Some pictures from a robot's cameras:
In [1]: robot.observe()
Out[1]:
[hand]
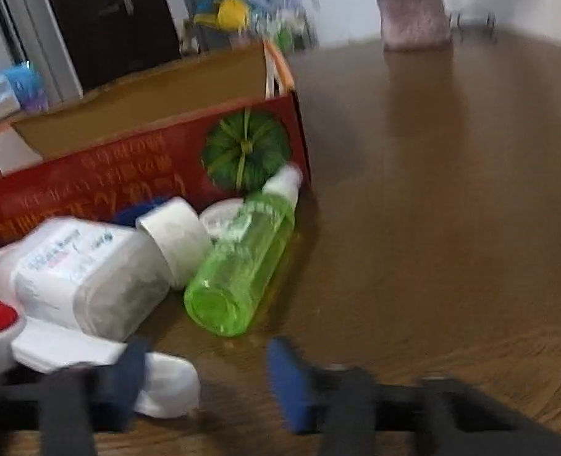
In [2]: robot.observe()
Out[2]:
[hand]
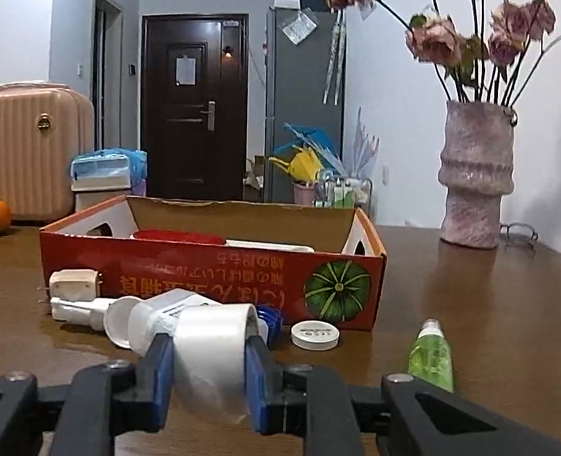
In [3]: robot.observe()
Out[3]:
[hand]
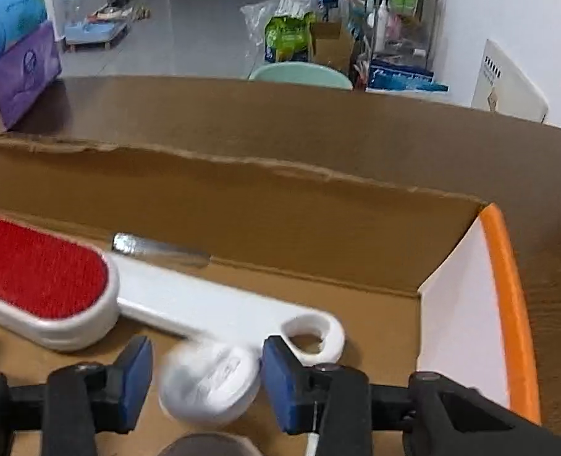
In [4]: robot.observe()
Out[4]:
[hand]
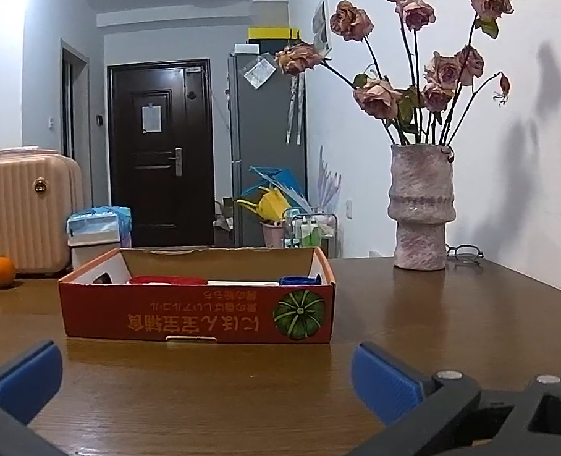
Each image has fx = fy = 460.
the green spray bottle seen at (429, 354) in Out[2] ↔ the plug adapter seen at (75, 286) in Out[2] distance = 29 cm.
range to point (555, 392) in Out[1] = 14 cm.
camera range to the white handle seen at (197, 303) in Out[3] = 20 cm.
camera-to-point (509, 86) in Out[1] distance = 42 cm.
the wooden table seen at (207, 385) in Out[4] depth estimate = 41 cm.
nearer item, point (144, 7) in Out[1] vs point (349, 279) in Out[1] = Point (349, 279) in Out[1].
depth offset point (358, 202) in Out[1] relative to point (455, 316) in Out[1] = 10 cm.
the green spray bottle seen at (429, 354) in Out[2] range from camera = 31 cm.
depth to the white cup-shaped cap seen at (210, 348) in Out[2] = 13 cm.
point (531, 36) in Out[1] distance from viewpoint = 58 cm.
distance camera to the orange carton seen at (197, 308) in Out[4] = 50 cm.
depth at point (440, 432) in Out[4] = 7 cm.
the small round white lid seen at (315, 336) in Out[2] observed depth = 37 cm.
